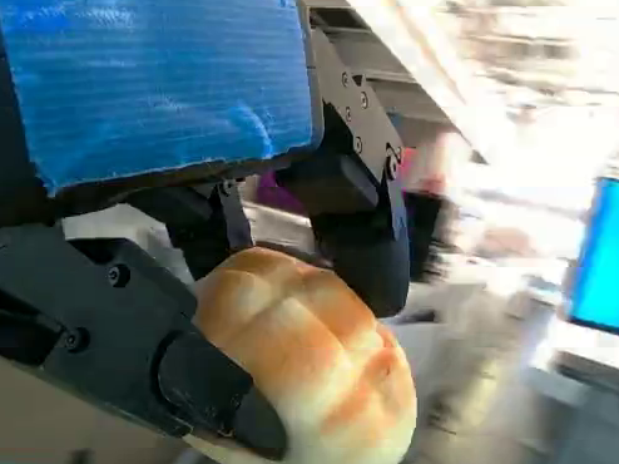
Input: Pick the nearer of the point at x=566, y=123 and the point at x=613, y=443.
Output: The point at x=613, y=443.
Input: distance the point at x=426, y=334 and the point at x=560, y=443
Output: About 1114 millimetres.
Input: dist the point at x=612, y=138 to the point at x=549, y=360?
Output: About 4150 millimetres.
Input: Which is the far one, the point at x=612, y=138 or the point at x=549, y=360?
Output: The point at x=612, y=138.
